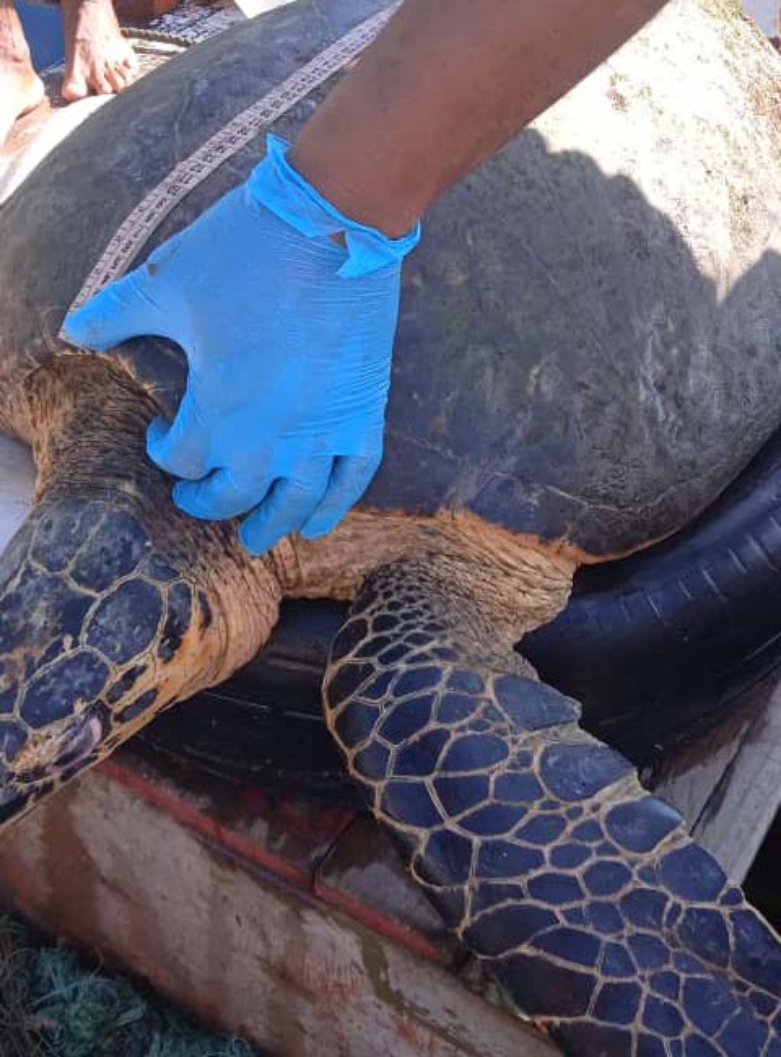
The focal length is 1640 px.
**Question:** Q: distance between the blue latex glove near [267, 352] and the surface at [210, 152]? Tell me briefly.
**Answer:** Roughly 17.1 cm.

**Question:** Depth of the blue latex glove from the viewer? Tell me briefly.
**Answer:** Looks like 75.4 cm.

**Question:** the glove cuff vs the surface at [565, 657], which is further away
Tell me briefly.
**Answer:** Probably the surface at [565, 657].

